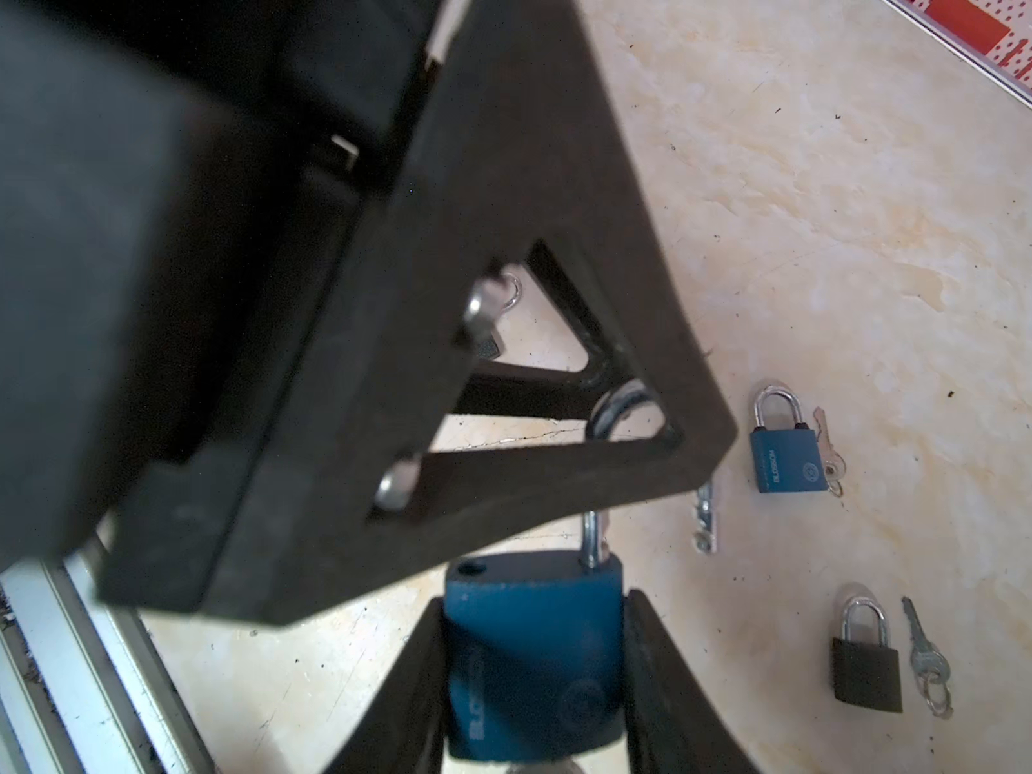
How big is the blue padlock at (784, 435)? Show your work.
Real size: about 6.4 cm
Edge pixels: (777, 385), (793, 491)
Apparent size = sqrt((793 - 777)^2 + (491 - 385)^2) = 107 px
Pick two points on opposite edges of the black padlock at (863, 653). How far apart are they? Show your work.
Real size: about 3.5 cm
Edge pixels: (831, 655), (897, 652)
Apparent size = sqrt((897 - 831)^2 + (655 - 652)^2) = 66 px
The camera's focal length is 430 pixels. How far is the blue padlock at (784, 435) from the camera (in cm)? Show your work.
Distance = focal length * real size / apparent size = 430 * 6.4 / 107 = 25.7 cm
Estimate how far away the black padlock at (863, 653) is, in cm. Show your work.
Distance = focal length * real size / apparent size = 430 * 3.5 / 66 = 22.8 cm
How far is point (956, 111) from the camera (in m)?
0.35
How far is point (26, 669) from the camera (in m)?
0.23
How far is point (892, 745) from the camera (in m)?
0.23
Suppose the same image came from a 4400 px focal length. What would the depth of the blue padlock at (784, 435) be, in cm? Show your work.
Distance = focal length * real size / apparent size = 4400 * 6.4 / 107 = 263.2 cm
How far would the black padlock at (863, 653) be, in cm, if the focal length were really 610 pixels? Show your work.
Distance = focal length * real size / apparent size = 610 * 3.5 / 66 = 32.3 cm
